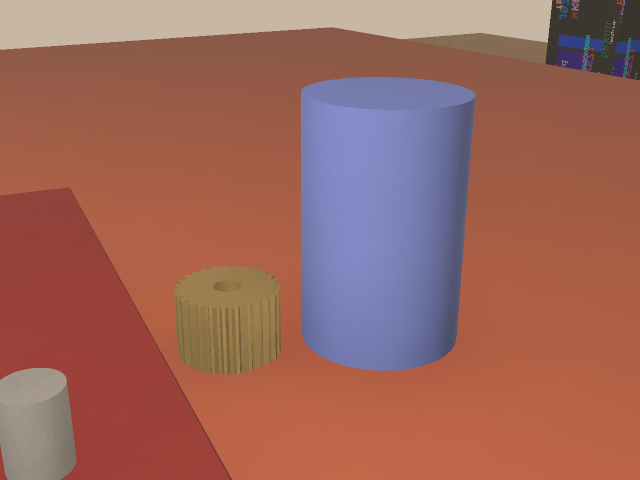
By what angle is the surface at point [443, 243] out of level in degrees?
90
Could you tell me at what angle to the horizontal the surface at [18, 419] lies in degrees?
90
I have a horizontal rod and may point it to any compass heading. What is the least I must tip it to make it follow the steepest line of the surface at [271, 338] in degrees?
88
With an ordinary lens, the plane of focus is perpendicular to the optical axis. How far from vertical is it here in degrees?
21
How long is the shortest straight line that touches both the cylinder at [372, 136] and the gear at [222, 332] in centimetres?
0.8
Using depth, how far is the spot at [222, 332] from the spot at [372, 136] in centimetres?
7.4
